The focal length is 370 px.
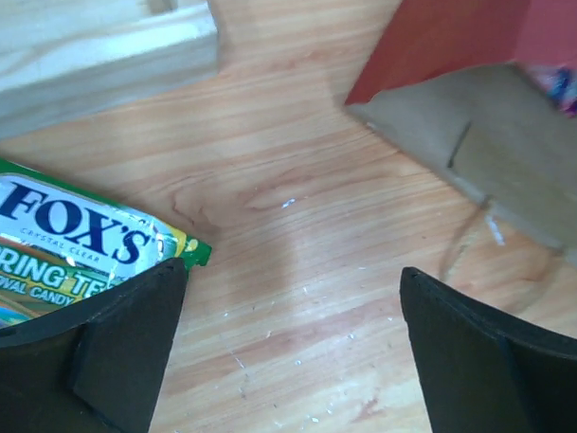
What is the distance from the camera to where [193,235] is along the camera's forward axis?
22.8cm

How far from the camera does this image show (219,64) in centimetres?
23.5

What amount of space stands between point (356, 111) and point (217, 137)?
95mm

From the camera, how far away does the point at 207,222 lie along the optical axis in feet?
0.753

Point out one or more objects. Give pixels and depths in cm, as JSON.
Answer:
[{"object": "colourful packet", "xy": [564, 85], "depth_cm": 26.3}]

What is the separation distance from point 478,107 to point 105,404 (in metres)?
0.286

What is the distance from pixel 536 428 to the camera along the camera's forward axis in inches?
2.59

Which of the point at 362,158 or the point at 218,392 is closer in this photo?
the point at 218,392

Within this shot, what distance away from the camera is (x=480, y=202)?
266 millimetres

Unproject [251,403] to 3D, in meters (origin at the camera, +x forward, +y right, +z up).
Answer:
(0.230, -0.023, -0.118)

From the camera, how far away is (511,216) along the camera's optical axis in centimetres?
27.0

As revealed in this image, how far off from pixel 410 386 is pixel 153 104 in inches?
9.89

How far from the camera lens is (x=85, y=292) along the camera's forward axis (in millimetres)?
189

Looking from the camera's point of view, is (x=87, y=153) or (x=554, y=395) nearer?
(x=554, y=395)

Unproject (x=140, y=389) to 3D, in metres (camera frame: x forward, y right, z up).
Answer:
(0.109, -0.044, -0.052)

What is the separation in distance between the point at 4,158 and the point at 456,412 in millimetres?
249

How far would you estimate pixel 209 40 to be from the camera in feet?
0.621

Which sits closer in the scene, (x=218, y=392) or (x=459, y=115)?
(x=218, y=392)
